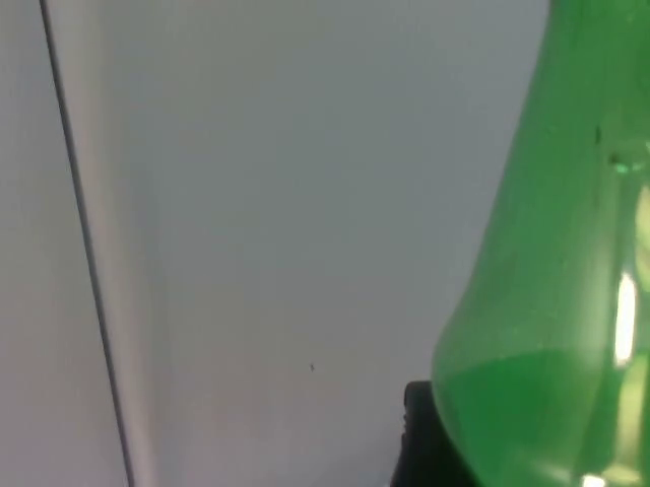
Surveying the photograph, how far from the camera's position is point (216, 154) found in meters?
0.302

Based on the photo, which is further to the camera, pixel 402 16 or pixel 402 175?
pixel 402 175

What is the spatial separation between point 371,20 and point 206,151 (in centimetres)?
12.1

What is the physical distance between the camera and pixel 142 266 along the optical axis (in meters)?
0.291

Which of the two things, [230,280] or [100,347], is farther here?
[230,280]

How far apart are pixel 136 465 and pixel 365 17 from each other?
260mm

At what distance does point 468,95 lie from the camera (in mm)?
400

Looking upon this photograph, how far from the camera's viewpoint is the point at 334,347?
1.223ft

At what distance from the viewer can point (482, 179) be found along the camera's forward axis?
1.393 feet

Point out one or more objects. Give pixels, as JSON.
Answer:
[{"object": "bottle", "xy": [549, 305]}]

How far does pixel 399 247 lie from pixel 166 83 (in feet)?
0.575

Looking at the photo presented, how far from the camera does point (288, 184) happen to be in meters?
0.331

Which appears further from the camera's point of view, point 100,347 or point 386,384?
point 386,384

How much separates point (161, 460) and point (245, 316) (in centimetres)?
8.3

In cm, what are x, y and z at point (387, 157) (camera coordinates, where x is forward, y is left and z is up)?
(36.9, -3.5, 5.8)

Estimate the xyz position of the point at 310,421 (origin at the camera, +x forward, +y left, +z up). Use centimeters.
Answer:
(37.2, 1.1, -10.0)

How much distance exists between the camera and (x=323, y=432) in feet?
1.248

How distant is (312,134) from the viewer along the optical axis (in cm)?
33.4
